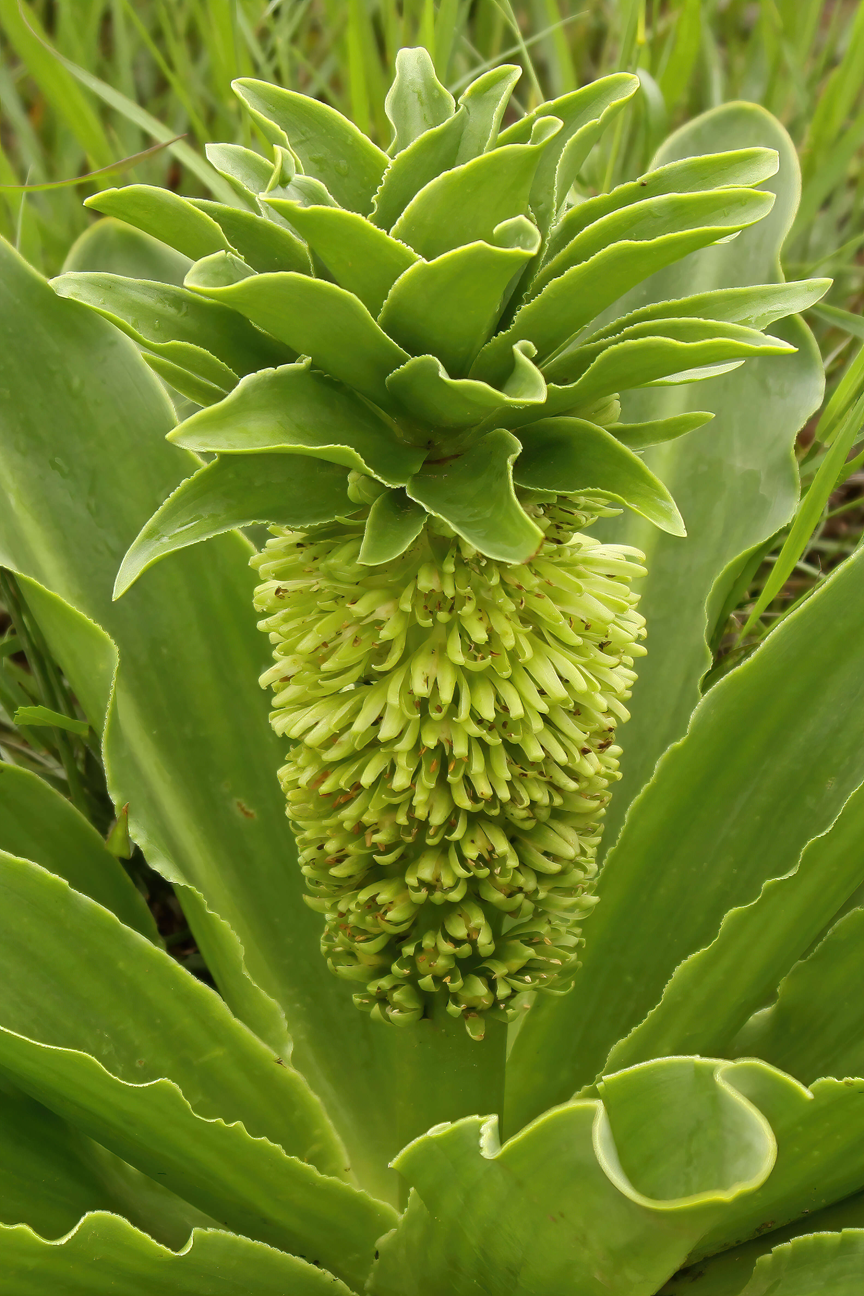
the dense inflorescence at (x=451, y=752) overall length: 12 centimeters
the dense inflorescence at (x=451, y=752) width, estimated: 8 centimeters
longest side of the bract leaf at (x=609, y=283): 8 centimeters
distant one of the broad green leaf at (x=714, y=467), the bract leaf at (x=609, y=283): The broad green leaf
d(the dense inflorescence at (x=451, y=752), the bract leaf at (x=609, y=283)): 12 centimeters
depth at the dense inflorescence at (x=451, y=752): 46 centimeters
